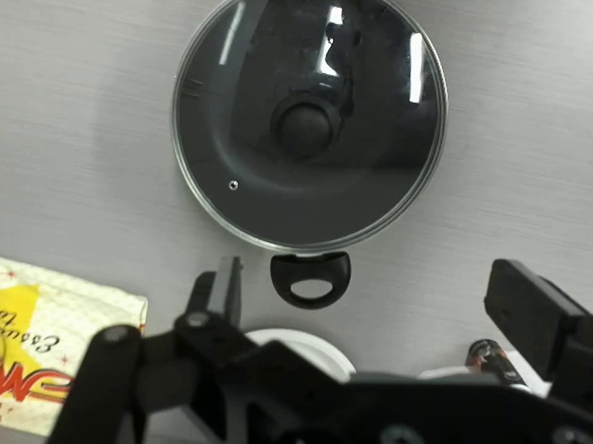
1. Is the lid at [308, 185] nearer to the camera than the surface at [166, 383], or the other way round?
I'd say the surface at [166, 383].
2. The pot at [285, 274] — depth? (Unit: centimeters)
47.2 centimeters.
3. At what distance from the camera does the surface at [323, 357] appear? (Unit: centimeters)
Estimated at 62.2 centimeters.
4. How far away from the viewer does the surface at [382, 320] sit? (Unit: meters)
Around 0.615 meters.
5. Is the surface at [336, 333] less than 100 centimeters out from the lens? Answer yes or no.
yes
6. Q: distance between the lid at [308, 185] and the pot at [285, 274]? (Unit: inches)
Approximately 3.8 inches.
